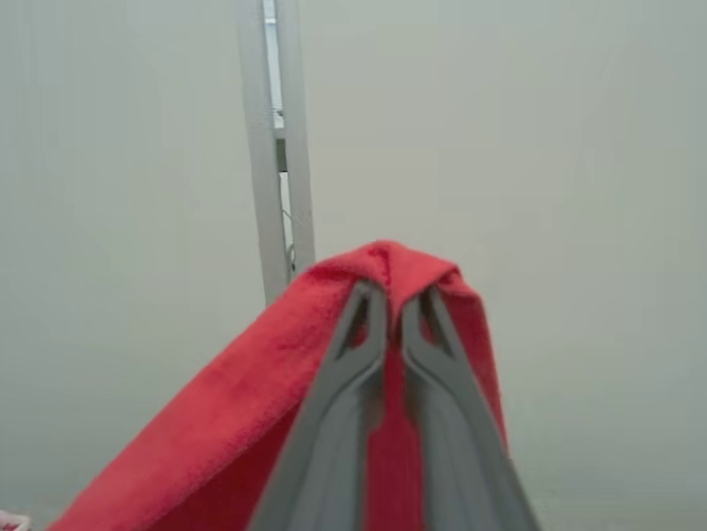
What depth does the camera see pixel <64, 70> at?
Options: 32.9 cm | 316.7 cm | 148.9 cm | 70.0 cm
70.0 cm
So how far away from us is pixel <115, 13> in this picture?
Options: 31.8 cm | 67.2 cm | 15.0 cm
67.2 cm
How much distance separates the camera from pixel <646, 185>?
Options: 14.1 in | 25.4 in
25.4 in
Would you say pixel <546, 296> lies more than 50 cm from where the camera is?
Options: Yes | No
Yes
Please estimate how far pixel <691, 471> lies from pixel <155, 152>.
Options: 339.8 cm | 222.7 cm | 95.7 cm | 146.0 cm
95.7 cm
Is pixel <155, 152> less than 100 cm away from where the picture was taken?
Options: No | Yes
Yes
